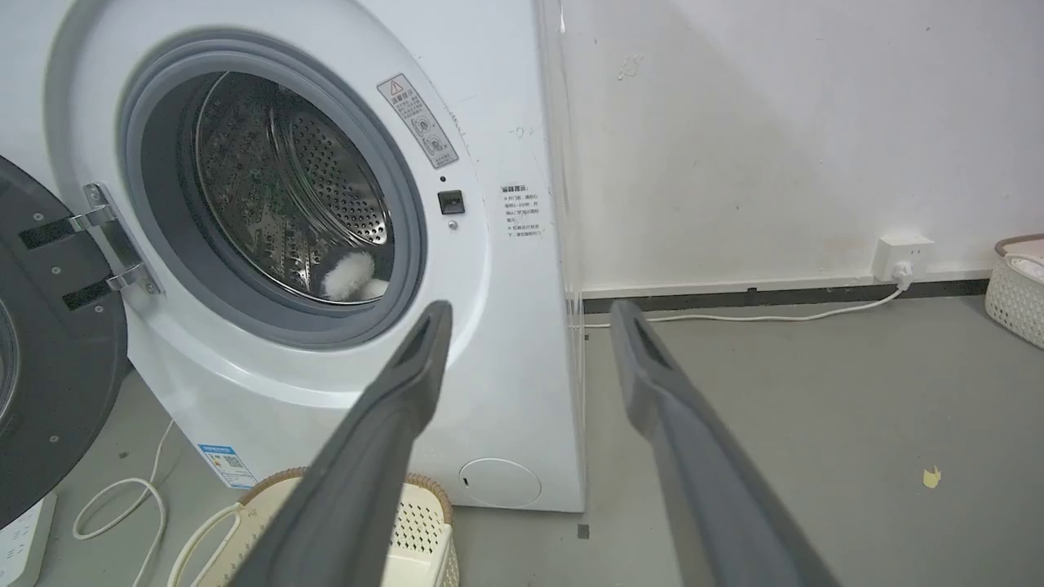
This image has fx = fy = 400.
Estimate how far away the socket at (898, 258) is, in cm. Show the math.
True size ~ 11.9 cm
Edge pixels: (873, 259), (931, 257)
Apparent size = sqrt((931 - 873)**2 + (259 - 257)**2) = 58 px
Distance = focal length * true size / apparent size = 400 * 11.9 / 58 = 82.1 cm
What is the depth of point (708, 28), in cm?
73.3
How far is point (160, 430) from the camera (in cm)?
93.4
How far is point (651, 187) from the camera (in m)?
0.88
